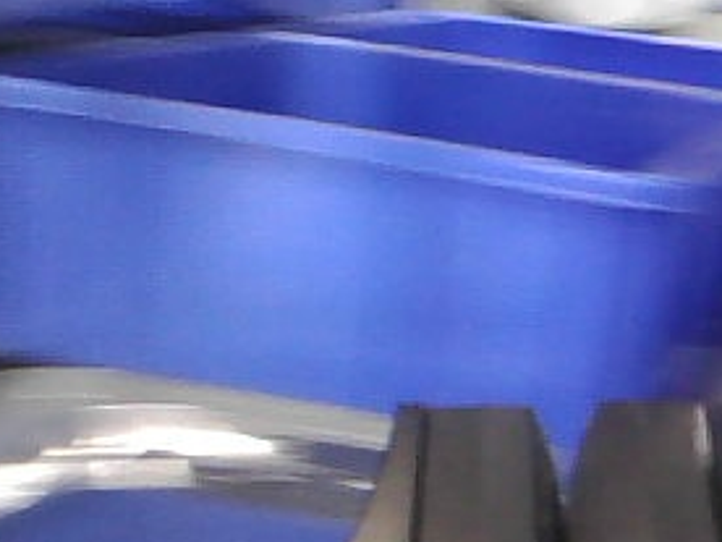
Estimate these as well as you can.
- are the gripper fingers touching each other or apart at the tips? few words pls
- apart at the tips
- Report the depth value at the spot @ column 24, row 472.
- Around 73 centimetres.
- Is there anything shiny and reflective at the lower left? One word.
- Yes
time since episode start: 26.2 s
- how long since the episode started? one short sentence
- It has been 26.2 s since the episode started.
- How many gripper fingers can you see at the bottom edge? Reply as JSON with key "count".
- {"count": 2}
